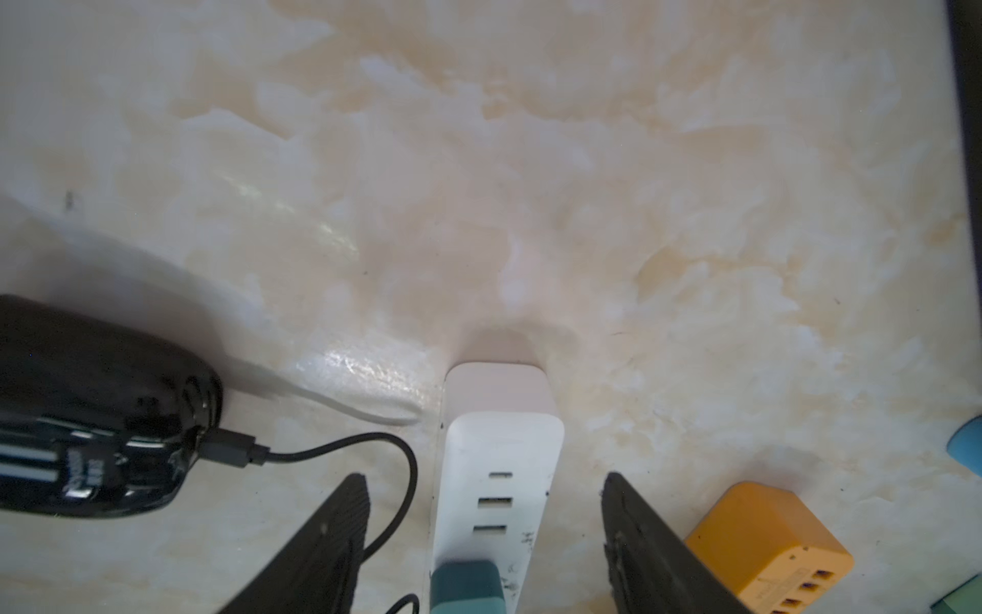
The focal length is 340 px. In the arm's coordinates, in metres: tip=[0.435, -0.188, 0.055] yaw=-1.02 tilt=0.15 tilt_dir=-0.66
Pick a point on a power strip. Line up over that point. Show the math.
Power strip: at (505, 452)
Where the gripper would land: (480, 453)
Gap right in the image ≈ 0.008 m
Gap up in the image ≈ 0.000 m
Image right, in the arm's axes = (cos(yaw), sin(yaw)) = (cos(-1.02), sin(-1.02)) = (0.523, -0.852)
Image up, in the arm's axes = (-sin(yaw), cos(yaw)) = (0.852, 0.523)
Move = gap right × image right + gap up × image up = 0.008 × (0.523, -0.852) + 0.000 × (0.852, 0.523) = (0.004, -0.007) m
New position = tip + move = (0.435, -0.188) + (0.004, -0.007) = (0.439, -0.195) m
Distance to move = √(0.004² + (-0.007)²) = 0.008 m
Lined up before moving (within 0.02 m)? 0.008 < 0.02, so yes
